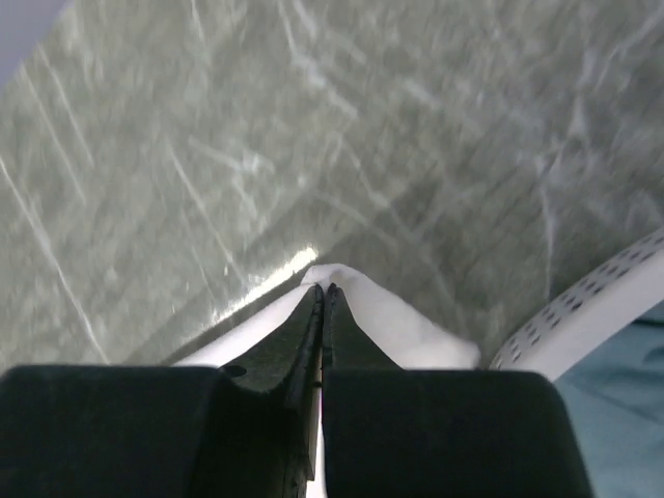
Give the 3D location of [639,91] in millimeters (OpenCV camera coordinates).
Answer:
(146, -75, 197)

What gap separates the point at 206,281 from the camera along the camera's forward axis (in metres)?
0.251

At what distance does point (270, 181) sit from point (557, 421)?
0.710 feet

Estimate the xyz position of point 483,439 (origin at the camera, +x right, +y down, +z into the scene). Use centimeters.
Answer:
(1.1, 1.5, 3.1)

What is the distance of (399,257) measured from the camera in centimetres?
22.9

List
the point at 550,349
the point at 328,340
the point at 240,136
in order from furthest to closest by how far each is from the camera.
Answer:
1. the point at 240,136
2. the point at 550,349
3. the point at 328,340

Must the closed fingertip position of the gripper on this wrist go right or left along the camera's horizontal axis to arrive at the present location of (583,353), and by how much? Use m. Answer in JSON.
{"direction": "right", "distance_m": 0.087}

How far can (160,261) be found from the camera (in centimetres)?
25.4

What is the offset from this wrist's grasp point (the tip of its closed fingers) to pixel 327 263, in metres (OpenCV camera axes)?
(-0.002, -0.009, 0.087)

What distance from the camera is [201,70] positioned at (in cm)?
23.0

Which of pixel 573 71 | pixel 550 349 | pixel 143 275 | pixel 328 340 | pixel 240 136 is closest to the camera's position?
pixel 328 340

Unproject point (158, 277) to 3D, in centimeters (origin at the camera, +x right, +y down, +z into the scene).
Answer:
(-11.5, 1.9, 25.6)

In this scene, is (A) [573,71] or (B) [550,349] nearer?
(B) [550,349]

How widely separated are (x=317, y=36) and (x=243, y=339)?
0.569 ft

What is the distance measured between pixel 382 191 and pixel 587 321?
0.121 meters

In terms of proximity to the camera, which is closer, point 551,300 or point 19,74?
point 551,300

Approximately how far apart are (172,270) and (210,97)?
0.350ft

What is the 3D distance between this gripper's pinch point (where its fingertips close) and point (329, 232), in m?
0.088

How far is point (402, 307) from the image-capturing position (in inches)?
8.63

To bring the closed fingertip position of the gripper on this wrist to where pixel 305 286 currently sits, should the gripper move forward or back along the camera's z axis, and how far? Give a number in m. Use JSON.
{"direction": "forward", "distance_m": 0.078}

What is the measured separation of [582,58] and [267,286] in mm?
205

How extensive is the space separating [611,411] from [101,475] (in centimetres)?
19.7

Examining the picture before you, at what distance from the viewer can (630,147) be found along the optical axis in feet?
0.660

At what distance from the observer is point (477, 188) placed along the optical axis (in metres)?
0.216

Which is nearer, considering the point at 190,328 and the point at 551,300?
the point at 551,300

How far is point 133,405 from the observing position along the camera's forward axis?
0.106ft

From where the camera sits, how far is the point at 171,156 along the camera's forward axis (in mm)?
241
